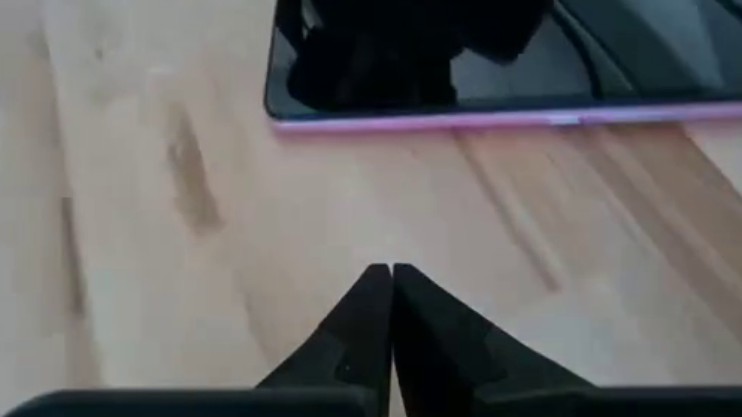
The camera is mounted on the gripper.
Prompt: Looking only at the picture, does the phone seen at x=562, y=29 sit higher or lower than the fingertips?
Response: The phone seen at x=562, y=29 is higher in the picture.

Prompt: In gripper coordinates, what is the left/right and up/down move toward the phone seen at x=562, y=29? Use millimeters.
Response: In the gripper frame, pointing the fingers straight at the phone seen at x=562, y=29 calls for a shift of 57 millimeters to the right and 54 millimeters up.

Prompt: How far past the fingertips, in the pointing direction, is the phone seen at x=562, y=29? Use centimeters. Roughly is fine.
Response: The approach-axis offset between the TCP and the phone seen at x=562, y=29 is 7 centimeters.

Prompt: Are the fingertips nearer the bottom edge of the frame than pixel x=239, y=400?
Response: No.

